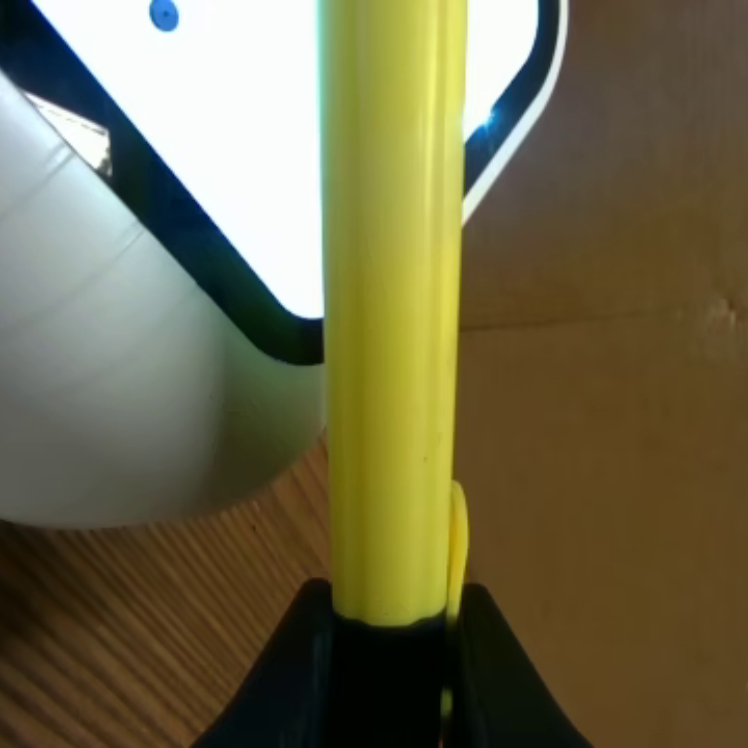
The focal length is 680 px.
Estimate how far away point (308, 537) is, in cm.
19.7
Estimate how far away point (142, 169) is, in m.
0.068
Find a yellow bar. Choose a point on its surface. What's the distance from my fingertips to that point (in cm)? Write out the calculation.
Where the fingertips would meet: at (403, 618), depth ≈ 9.5 cm
Yellow bar: at (391, 40), depth ≈ 5.5 cm
Ahead = object depth − fingertip depth = 5.5 − 9.5 = -4.0 cm
Right of the fingertips ≈ -0.1 cm
Down from the fingertips ≈ -6.2 cm
Straight-line distance = √(ahead² + right² + down²) = √((-4.0)² + (-0.1)² + (-6.2)²) = 7.4 cm
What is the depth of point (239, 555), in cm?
17.1
